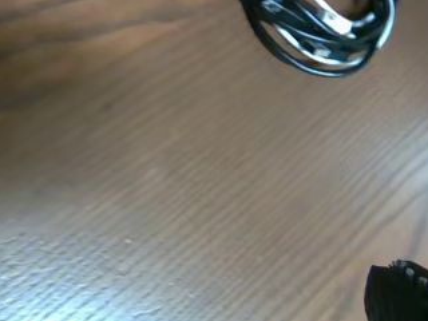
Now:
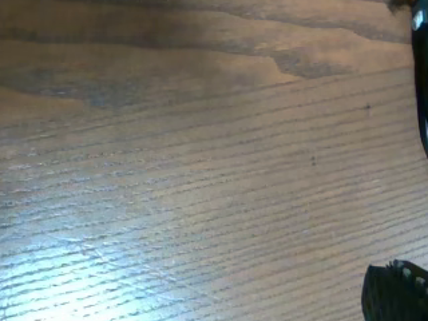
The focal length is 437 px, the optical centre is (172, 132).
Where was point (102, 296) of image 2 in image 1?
out of view
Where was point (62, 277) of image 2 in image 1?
out of view
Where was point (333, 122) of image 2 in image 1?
[76, 136]
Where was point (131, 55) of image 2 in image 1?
out of view
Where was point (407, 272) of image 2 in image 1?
on the gripper
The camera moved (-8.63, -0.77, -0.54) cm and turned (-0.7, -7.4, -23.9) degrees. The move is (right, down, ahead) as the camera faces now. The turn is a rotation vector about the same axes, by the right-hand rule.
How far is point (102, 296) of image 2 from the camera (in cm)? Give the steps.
Match in image 1: out of view, so can't triangulate
Depth by eye: about 16.1 cm
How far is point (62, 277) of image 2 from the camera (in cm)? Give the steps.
Match in image 1: out of view, so can't triangulate
Depth by eye: about 15.5 cm
